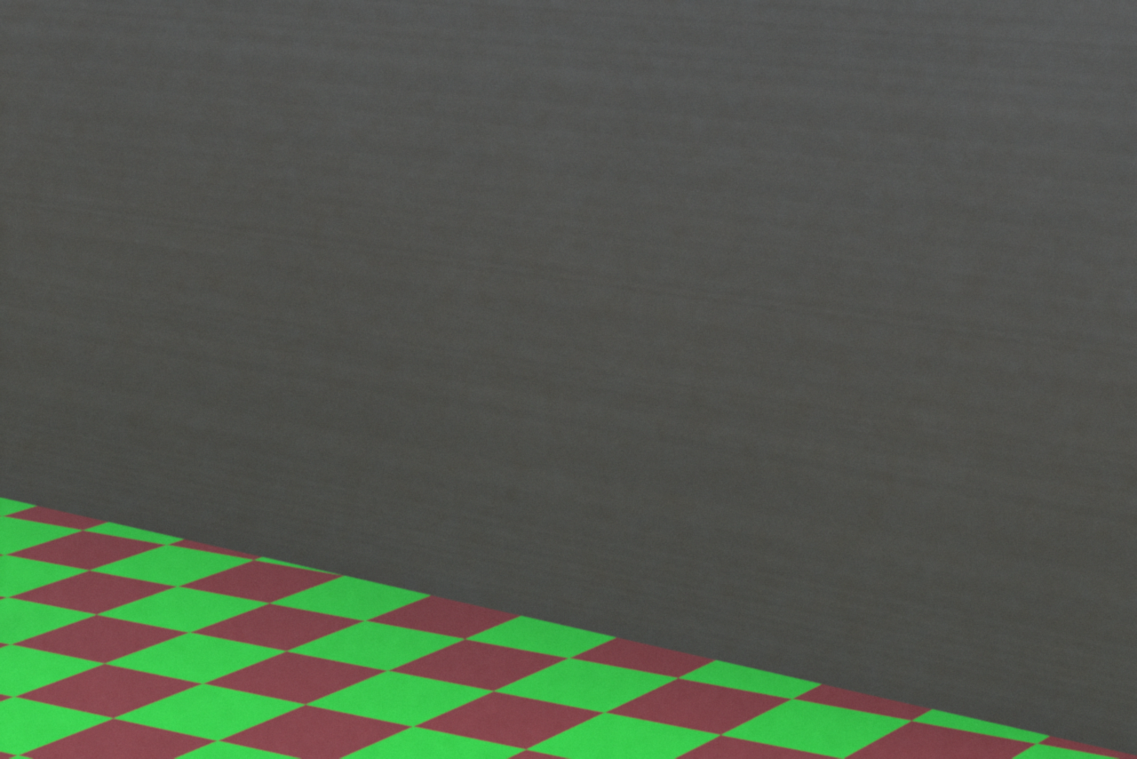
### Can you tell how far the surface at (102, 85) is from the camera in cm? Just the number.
47.8

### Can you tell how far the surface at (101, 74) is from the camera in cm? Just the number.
47.8

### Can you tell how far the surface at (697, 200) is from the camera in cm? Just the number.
40.8

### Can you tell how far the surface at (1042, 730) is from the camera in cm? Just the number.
38.6

